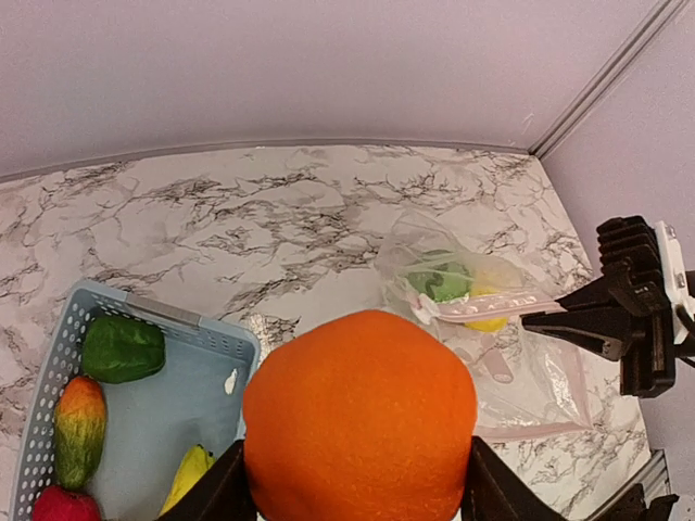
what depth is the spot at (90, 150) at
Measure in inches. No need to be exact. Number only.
18
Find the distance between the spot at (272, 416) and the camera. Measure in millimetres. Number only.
79
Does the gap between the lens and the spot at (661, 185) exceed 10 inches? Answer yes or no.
yes
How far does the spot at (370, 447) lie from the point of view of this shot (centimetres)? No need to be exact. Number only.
7
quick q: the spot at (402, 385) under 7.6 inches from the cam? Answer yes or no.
yes
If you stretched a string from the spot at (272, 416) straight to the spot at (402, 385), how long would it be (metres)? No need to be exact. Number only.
0.03
